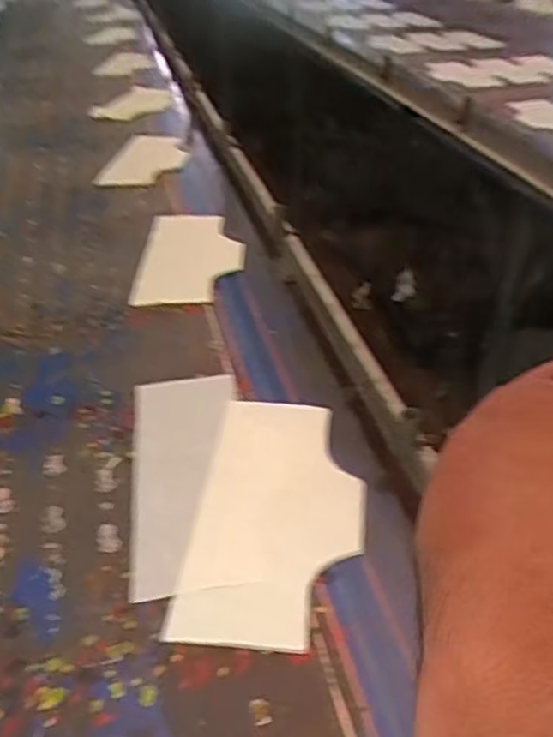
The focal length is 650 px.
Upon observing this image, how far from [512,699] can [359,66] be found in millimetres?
2344

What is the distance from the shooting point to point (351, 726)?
449mm

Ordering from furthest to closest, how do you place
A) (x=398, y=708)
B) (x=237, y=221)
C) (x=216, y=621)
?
1. (x=237, y=221)
2. (x=216, y=621)
3. (x=398, y=708)

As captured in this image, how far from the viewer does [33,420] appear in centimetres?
73.0

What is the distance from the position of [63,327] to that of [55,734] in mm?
560

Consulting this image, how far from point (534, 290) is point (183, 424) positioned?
3.925 feet

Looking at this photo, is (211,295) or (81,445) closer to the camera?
(81,445)

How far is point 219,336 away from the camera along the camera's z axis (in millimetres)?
860

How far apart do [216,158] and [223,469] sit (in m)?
1.018

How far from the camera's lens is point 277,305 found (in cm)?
93.6

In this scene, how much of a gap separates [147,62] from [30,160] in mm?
976

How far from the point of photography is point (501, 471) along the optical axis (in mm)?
276

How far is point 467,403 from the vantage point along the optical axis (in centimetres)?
203.4

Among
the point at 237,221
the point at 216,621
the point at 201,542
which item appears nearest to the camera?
the point at 216,621

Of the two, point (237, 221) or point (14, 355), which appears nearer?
point (14, 355)

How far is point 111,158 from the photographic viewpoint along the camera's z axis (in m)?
1.321

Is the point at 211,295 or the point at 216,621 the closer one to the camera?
the point at 216,621

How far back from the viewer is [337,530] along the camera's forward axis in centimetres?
59.0

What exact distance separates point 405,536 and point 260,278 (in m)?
0.537

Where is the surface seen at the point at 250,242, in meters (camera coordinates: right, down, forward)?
(-0.045, -0.216, 1.135)

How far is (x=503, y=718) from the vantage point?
0.492 ft

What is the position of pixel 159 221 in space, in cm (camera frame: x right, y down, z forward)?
(-19.1, -24.0, 107.9)

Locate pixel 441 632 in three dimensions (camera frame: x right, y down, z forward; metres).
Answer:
(0.050, 0.080, 0.193)
